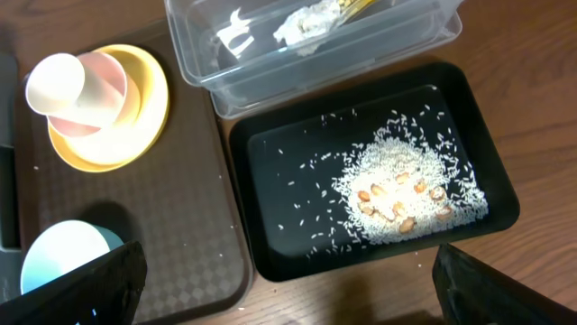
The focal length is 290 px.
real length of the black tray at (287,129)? 28.2 cm
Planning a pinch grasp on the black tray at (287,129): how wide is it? 19.7 cm
